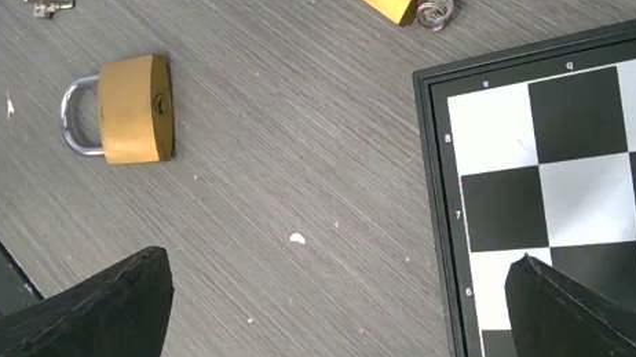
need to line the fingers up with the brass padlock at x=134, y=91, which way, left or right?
left
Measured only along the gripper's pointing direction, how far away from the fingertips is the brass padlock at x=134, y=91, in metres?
0.203 m
